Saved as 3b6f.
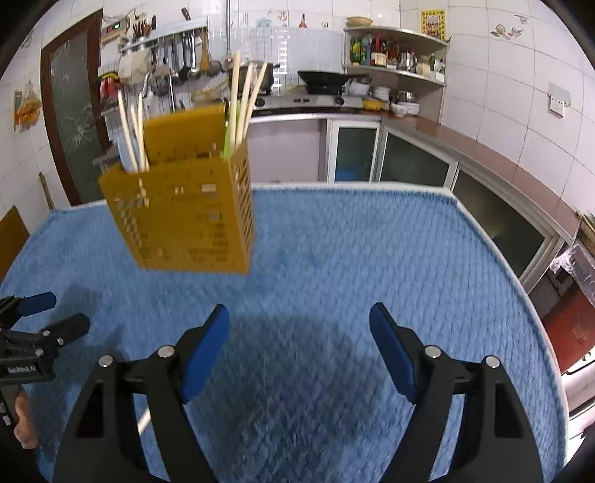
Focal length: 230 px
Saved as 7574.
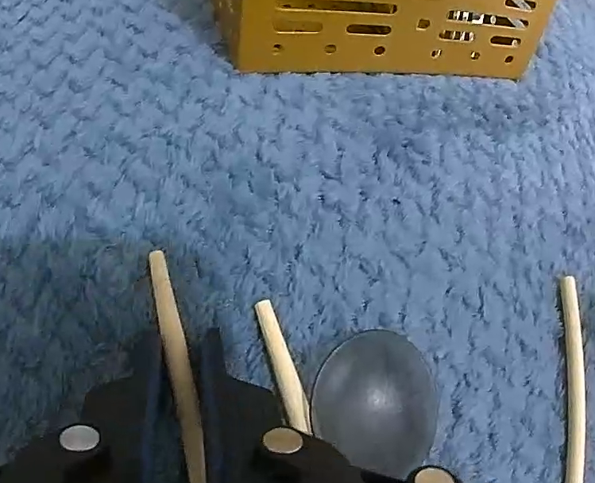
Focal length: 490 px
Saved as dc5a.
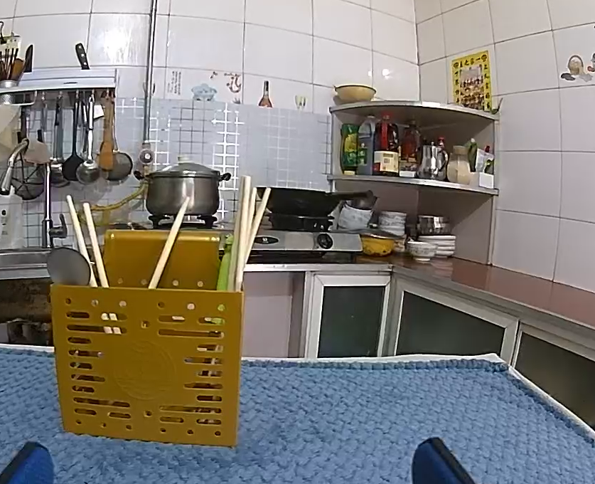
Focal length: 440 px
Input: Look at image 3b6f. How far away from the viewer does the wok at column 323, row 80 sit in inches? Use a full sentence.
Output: The distance between the camera and the wok at column 323, row 80 comes out to 40.2in.
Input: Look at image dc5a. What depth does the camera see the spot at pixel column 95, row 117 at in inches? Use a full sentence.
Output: Seen from the camera, the spot at pixel column 95, row 117 lies at a depth of 59.9in.
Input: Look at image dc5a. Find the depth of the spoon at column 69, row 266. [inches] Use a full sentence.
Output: The spoon at column 69, row 266 appears at a camera distance of 12.3in.
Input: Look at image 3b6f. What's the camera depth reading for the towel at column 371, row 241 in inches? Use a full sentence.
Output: Relative to the camera, the towel at column 371, row 241 sits at a depth of 11.3in.
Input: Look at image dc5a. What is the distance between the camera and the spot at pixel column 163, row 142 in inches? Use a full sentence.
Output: Along the camera's viewing axis, the spot at pixel column 163, row 142 is 66.1in out.
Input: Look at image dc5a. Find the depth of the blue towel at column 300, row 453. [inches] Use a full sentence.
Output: Measured from the camera, the blue towel at column 300, row 453 is 12.8in away.
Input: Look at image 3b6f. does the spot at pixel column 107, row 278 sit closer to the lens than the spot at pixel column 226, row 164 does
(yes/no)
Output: No.
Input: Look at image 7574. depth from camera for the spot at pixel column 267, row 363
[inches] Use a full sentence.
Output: From where the picture was taken, the spot at pixel column 267, row 363 is about 5.0in away.
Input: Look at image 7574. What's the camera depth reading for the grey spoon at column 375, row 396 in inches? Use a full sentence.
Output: The grey spoon at column 375, row 396 has a depth from the camera of 4.7in.
